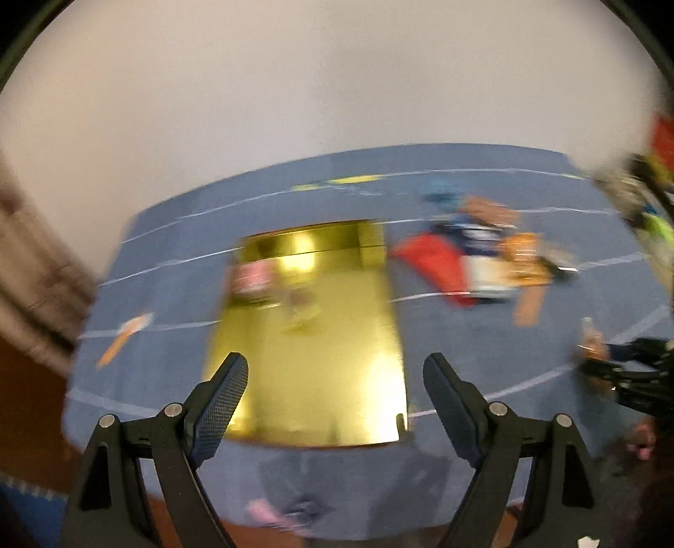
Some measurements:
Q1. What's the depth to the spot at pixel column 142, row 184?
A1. 48.0 centimeters

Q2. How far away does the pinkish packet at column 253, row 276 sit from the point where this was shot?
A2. 29.9 centimeters

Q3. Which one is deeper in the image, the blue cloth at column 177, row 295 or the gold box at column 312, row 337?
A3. the blue cloth

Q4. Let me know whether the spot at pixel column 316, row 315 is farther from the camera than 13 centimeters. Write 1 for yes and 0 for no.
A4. 1

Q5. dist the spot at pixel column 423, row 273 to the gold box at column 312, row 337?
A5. 14.8 centimeters

